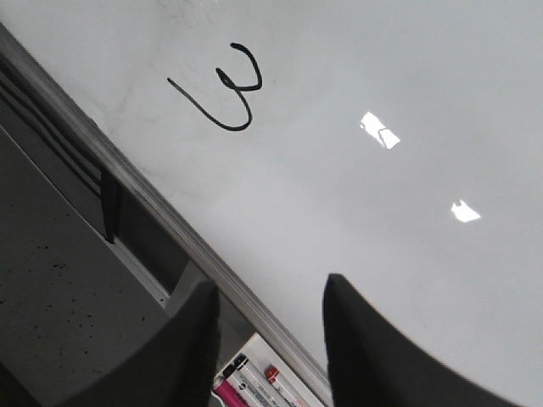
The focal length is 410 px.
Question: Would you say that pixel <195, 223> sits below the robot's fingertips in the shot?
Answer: No.

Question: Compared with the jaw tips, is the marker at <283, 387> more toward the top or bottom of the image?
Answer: The marker at <283, 387> is nearer the bottom of the image than the jaw tips.

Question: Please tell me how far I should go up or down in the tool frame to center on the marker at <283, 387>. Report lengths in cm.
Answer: Go 28.7 cm down.

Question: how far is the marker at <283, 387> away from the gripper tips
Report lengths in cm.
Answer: The gap is 38.4 cm.

